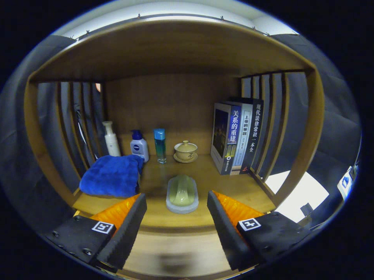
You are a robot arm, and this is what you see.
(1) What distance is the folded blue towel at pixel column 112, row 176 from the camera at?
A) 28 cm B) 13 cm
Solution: A
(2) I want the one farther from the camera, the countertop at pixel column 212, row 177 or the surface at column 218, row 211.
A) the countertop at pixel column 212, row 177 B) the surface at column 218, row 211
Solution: A
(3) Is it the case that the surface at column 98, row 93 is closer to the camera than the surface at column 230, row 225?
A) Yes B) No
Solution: B
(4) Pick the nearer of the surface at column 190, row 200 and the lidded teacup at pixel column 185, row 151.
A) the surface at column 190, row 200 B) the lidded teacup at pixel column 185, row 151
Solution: A
